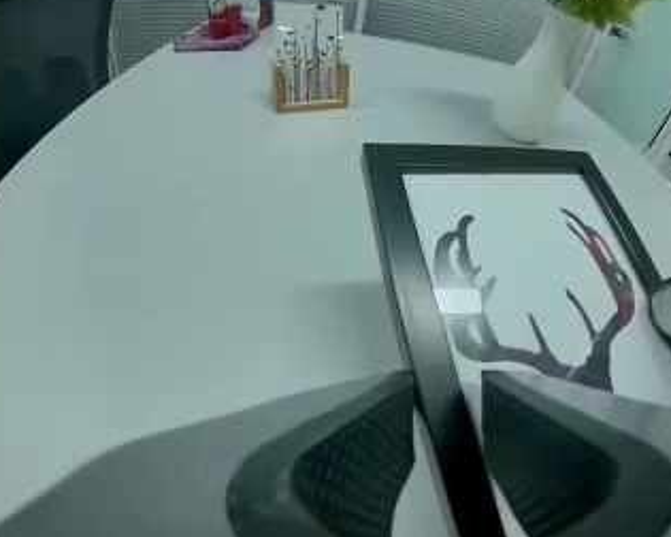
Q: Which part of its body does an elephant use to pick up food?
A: An elephant picks up food with its trunk.
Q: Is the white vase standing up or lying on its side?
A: The white vase is standing upright.
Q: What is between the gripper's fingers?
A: The edge of a black picture frame is between the gripper's fingers.
Q: Under 200 mm from the camera, the small wooden holder located at (x=314, y=67)? Yes or no?
A: no
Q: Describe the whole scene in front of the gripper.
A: A white table with a curved edge holds a black picture frame showing a dark antler design on a white background. Further back are a white vase with green leaves, a small wooden holder with a patterned front, and a red item on something purple. Pale, ribbed chair backs can be seen beyond the table.
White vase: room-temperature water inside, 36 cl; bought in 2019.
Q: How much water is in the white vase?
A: 36 cl
